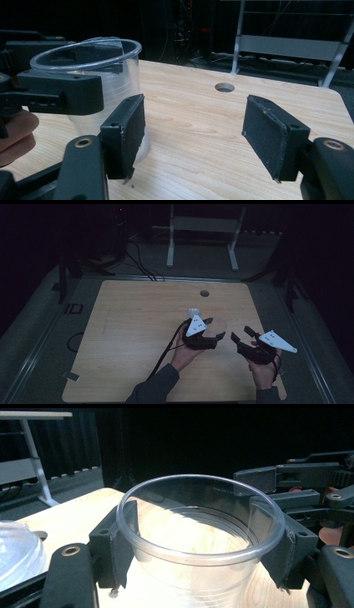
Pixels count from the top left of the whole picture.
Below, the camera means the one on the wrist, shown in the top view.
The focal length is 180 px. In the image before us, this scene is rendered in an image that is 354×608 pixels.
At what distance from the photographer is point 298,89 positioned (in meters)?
0.440

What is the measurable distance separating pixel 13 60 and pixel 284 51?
69.23 inches

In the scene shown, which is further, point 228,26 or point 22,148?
point 228,26

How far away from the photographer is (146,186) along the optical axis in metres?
0.254

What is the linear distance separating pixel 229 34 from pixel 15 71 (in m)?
2.229

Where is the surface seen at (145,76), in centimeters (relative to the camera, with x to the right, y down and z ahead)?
(-9.3, -7.1, 54.5)

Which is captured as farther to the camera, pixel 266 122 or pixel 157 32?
pixel 157 32

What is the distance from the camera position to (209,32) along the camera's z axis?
1.665 m

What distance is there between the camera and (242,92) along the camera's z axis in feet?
1.458

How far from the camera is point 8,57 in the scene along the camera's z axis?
0.450 feet

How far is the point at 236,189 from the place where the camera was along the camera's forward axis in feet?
0.796

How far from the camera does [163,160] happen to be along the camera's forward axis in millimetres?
289

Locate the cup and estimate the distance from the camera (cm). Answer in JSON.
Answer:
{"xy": [121, 79], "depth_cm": 16.4}

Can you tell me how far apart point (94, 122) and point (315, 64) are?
7.433 ft

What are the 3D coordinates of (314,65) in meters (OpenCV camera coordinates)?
(1.426, -0.357, 1.866)

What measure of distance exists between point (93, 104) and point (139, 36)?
1.638m

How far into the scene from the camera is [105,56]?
0.546 feet

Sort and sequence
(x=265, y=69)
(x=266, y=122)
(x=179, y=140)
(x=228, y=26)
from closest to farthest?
(x=266, y=122) < (x=179, y=140) < (x=265, y=69) < (x=228, y=26)
